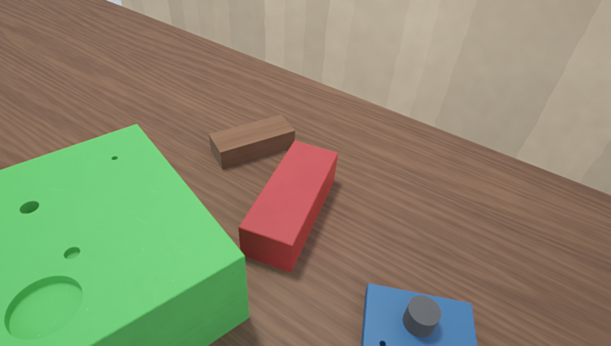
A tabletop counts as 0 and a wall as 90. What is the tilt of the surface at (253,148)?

About 90°.

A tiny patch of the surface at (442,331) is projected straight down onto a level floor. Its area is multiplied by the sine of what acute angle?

About 90°.

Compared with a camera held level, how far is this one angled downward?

About 42°.

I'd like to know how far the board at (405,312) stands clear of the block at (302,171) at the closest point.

About 6 centimetres.

